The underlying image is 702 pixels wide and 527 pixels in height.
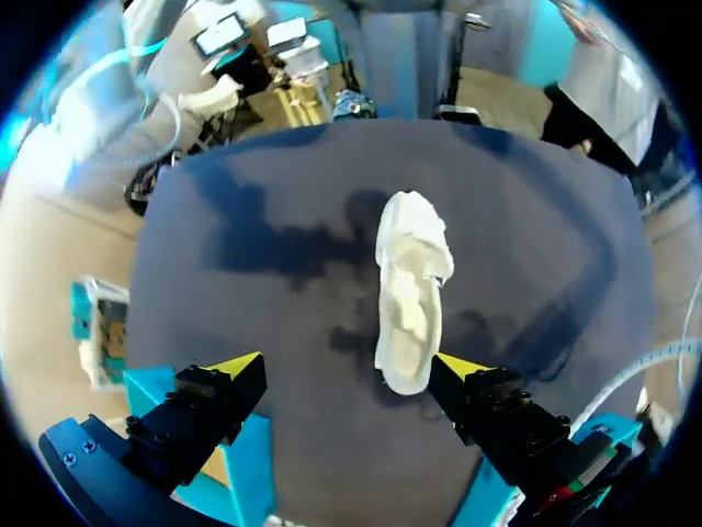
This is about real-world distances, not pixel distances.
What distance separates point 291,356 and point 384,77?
0.82m

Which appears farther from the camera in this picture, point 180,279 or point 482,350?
point 180,279

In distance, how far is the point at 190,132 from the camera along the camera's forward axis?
140.2 cm

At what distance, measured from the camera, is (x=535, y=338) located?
0.29 m

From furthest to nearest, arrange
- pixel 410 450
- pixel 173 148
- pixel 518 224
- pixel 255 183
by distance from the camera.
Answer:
pixel 173 148, pixel 255 183, pixel 518 224, pixel 410 450

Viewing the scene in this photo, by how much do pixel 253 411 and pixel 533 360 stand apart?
20.67 inches

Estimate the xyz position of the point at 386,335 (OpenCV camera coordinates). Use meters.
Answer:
(0.045, 0.079, 0.267)

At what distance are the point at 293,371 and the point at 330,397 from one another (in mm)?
79

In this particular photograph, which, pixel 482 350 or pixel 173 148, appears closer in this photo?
pixel 482 350

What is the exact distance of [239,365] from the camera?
0.286 ft

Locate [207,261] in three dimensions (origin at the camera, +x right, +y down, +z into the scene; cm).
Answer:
(-32.2, -1.7, 46.1)

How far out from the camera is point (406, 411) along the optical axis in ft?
1.04

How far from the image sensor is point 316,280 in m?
0.39

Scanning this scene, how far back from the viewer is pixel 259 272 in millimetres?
422

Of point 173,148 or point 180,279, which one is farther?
point 173,148

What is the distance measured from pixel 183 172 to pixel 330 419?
79.9 centimetres

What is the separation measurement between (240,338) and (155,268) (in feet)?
1.33

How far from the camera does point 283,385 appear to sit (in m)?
0.37

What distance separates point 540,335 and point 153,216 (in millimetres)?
1085

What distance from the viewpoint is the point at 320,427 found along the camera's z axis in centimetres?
33.8

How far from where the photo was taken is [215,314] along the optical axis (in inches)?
16.88

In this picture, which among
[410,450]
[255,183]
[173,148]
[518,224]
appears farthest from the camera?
[173,148]

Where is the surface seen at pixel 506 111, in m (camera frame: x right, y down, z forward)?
(1.231, -1.234, 1.180)
